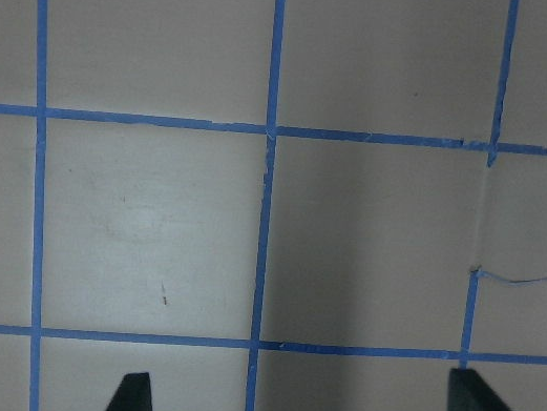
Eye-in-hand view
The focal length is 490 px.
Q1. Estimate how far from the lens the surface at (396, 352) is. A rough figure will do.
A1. 22 inches

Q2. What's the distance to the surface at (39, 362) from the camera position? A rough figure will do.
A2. 21 inches

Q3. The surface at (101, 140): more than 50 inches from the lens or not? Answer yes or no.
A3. no

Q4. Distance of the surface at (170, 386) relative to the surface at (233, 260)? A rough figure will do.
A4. 6 inches

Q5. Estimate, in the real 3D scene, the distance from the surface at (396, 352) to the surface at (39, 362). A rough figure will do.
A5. 16 inches

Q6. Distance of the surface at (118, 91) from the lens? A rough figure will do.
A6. 20 inches

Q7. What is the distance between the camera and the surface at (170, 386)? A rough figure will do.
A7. 22 inches

